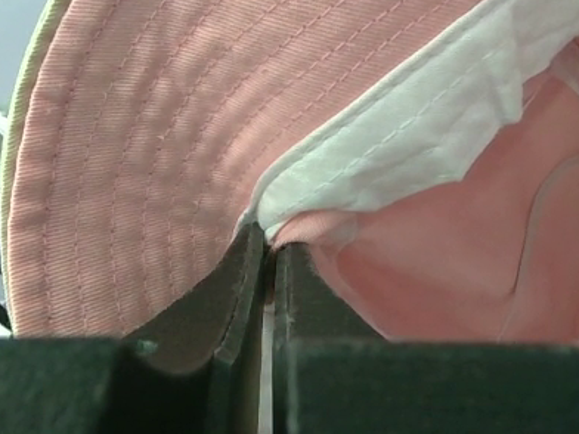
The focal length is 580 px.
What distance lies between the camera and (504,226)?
182mm

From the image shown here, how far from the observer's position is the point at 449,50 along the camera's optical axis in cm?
12.6

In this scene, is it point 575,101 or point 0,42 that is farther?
point 0,42

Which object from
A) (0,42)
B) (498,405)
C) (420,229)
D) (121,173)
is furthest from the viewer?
(0,42)

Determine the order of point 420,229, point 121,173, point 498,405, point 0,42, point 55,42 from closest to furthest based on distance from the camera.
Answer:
point 498,405
point 55,42
point 121,173
point 420,229
point 0,42

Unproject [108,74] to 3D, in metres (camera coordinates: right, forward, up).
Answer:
(-0.036, 0.113, 0.029)

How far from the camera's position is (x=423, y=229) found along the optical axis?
0.170 meters

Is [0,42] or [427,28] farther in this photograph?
[0,42]

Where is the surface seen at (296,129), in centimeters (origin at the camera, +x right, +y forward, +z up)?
(0.2, 12.9, 2.0)

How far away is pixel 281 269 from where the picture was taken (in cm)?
11.3

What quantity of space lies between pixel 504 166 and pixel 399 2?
78 mm

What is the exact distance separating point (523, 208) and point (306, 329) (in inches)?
4.92

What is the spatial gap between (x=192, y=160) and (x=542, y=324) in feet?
0.433

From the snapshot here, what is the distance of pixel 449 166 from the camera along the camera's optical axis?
138 millimetres

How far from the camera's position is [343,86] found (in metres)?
0.126

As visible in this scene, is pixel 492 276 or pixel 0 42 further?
pixel 0 42

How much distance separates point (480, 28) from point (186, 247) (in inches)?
3.36

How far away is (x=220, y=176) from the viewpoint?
135 mm

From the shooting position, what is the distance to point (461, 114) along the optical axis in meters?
0.133

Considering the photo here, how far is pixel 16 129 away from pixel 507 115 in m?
0.110

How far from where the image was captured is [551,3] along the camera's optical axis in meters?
0.135

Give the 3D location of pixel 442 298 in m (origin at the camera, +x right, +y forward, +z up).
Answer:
(0.048, 0.180, -0.025)

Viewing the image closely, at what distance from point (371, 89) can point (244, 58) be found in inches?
1.15
